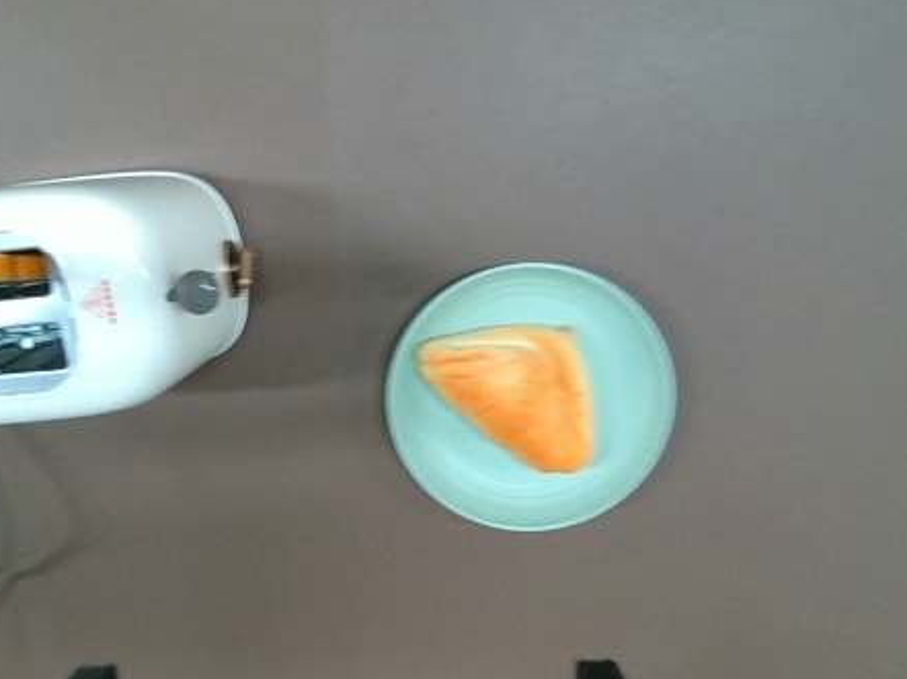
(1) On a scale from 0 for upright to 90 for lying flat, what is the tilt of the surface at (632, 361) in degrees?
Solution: 82 degrees.
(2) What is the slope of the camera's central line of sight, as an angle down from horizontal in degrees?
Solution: 77 degrees.
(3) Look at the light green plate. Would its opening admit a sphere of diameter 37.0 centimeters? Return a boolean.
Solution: False
